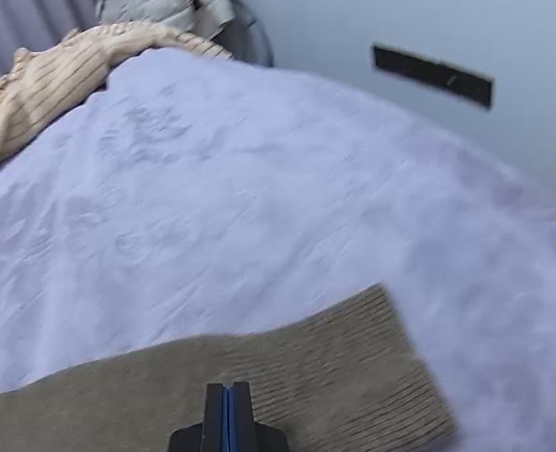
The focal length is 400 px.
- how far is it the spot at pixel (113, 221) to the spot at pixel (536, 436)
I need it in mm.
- As the crow flies, the spot at pixel (113, 221) to the spot at pixel (536, 436) is 265 millimeters.
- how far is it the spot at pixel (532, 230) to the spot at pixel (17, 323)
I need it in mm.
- As the crow flies, the spot at pixel (532, 230) to the spot at pixel (17, 323) is 316 millimeters.
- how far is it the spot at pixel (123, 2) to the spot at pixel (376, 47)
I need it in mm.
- As the crow flies, the spot at pixel (123, 2) to the spot at pixel (376, 47) is 990 millimeters.
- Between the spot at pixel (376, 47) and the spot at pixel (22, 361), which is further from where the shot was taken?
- Out of the spot at pixel (22, 361) and the spot at pixel (376, 47), the one further from the camera is the spot at pixel (376, 47).
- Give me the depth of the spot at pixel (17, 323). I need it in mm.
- The estimated depth of the spot at pixel (17, 323) from the camera is 216 millimeters.
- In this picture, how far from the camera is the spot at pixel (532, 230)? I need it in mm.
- In this image, the depth of the spot at pixel (532, 230) is roughly 182 millimeters.
